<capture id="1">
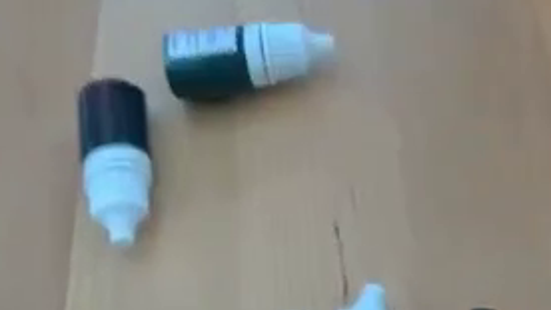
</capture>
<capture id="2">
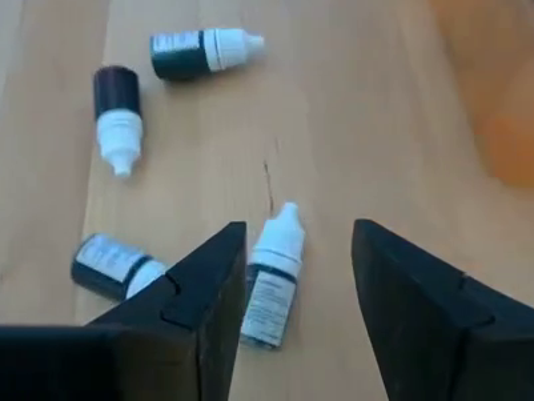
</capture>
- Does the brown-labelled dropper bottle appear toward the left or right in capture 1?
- left
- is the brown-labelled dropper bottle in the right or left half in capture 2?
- left
